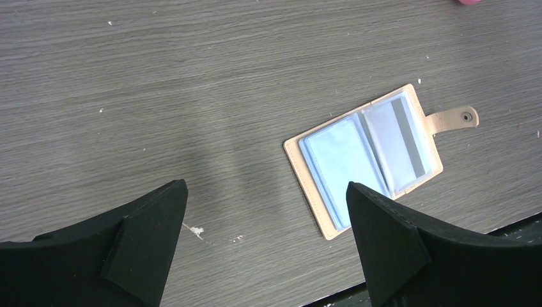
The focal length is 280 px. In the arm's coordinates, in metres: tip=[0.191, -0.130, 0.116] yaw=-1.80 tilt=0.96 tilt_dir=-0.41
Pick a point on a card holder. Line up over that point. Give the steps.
Card holder: pixel (371, 148)
Going straight down, the gripper lands at: (237, 181)
Offset right in the image ≈ 0.133 m
Offset up in the image ≈ 0.032 m
Image right, in the arm's axes = (cos(yaw), sin(yaw)) = (cos(-1.80), sin(-1.80)) = (-0.227, -0.974)
Image up, in the arm's axes = (-sin(yaw), cos(yaw)) = (0.974, -0.227)
Move = offset right · image right + offset up · image up = 0.133 · (-0.227, -0.974) + 0.032 · (0.974, -0.227) = (0.001, -0.137) m
Target = tip + move = (0.191, -0.130) + (0.001, -0.137) = (0.192, -0.267) m
Length of the move = √(0.001² + (-0.137)²) = 0.137 m
Lined up already (within 0.02 m)? 0.137 ≥ 0.02, so no
